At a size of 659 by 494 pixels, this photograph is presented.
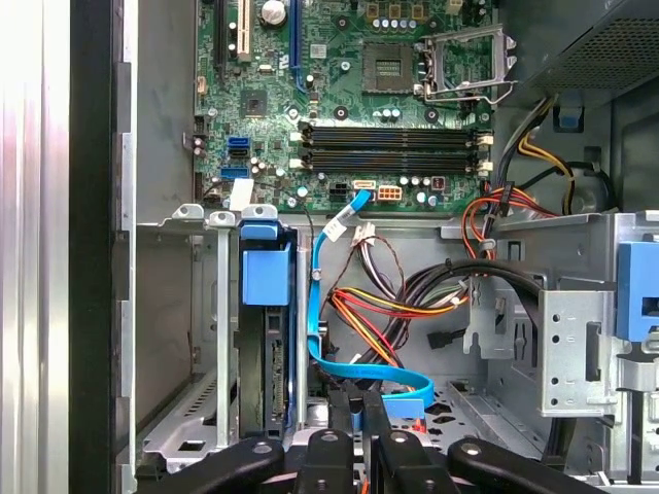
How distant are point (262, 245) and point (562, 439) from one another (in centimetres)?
18.3

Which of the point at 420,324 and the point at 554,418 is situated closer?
the point at 554,418

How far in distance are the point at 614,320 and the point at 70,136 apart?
263 mm

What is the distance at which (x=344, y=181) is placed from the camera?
0.333 m

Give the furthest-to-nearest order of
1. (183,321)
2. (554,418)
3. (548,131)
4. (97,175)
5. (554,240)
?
(548,131) → (183,321) → (554,240) → (554,418) → (97,175)

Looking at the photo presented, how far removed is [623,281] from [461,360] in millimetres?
186

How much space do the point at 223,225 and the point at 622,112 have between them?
1.115 ft

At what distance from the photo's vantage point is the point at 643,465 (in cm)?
19.4

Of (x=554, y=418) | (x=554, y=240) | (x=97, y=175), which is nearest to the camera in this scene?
(x=97, y=175)

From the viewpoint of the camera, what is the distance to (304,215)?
0.341 m

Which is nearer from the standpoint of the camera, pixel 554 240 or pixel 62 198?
pixel 554 240

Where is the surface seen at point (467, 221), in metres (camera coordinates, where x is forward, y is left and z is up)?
(0.338, -0.115, 0.026)

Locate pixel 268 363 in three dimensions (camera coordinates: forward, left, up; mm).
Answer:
(200, 30, -55)

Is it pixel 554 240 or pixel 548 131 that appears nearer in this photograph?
pixel 554 240

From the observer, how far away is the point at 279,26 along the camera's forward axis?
1.082ft

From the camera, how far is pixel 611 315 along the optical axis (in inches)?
7.54

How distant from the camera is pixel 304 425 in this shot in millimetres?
209

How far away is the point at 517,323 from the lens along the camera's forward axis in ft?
0.962

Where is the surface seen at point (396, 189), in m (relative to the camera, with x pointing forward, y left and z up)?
(0.326, -0.054, 0.050)

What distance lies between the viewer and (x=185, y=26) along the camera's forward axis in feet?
1.035

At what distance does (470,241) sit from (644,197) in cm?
13.0

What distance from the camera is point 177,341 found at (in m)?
0.306

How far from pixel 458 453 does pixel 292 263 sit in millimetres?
125
